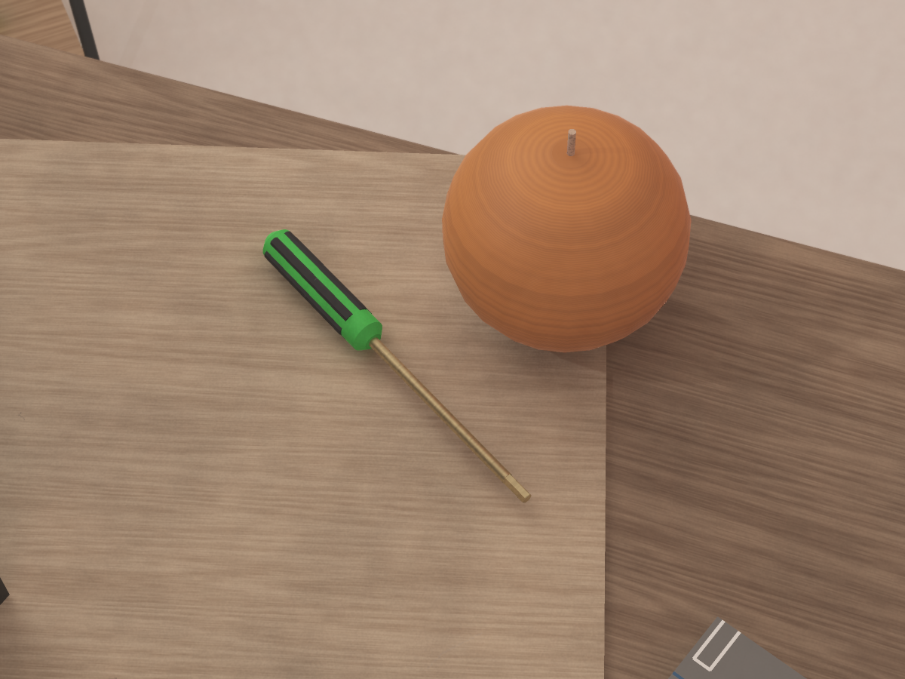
### please estimate depth for pixel (642, 121)
A: 117.9 centimetres
B: 173.7 centimetres
B

### Of pixel (866, 82) and the screwdriver at (363, 332), which lies nearer to the camera?
A: pixel (866, 82)
B: the screwdriver at (363, 332)
B

### Tell me the distance from the viewpoint to pixel (778, 373).
A: 30.0 centimetres
B: 104.6 centimetres
C: 56.0 centimetres
C

